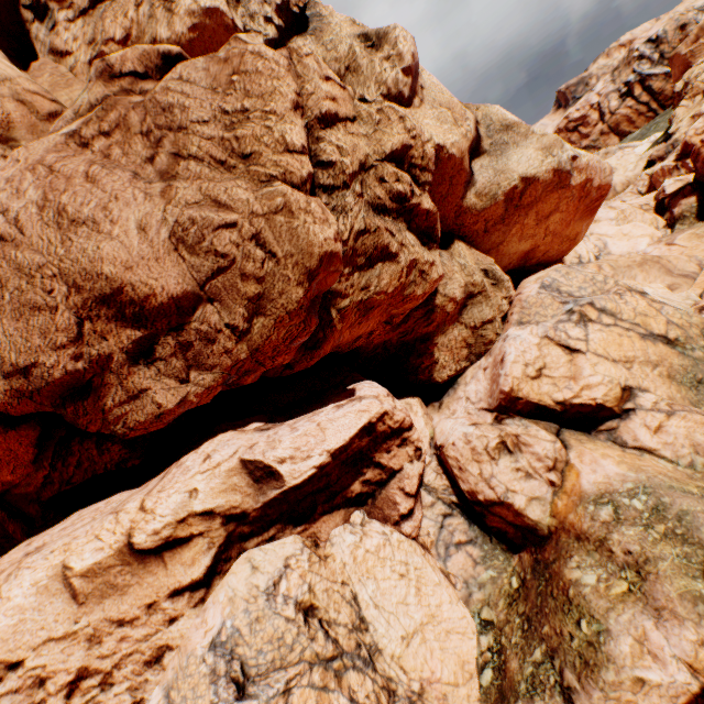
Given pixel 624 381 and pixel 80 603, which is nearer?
pixel 80 603

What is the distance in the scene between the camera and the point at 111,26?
1165 centimetres

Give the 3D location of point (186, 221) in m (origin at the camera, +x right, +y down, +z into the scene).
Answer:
(-3.69, -2.91, 7.85)

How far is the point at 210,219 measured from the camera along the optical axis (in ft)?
25.4

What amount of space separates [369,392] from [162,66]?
458 inches

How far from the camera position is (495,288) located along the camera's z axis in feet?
46.5

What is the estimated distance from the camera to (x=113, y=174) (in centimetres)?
803

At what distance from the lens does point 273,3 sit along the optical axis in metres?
13.1

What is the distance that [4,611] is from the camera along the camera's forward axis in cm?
715

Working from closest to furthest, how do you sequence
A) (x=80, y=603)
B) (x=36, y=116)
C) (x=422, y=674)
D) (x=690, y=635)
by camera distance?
1. (x=690, y=635)
2. (x=80, y=603)
3. (x=422, y=674)
4. (x=36, y=116)

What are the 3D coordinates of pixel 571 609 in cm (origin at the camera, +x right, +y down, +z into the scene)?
(525, 617, 842)

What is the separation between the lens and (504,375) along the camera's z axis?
11.6 meters

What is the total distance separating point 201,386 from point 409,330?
816 cm

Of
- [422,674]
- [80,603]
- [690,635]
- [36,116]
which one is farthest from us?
[36,116]

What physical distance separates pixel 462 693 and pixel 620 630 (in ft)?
16.3

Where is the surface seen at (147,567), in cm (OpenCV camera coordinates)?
(-467, 493, 806)

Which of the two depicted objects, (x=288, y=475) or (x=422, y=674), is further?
(x=422, y=674)

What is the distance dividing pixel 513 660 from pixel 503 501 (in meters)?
3.92

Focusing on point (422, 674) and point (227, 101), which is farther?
point (422, 674)

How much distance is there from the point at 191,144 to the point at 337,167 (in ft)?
11.7

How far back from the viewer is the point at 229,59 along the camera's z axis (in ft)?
28.5

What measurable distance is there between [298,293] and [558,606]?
33.1 ft

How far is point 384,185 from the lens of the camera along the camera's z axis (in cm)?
1012
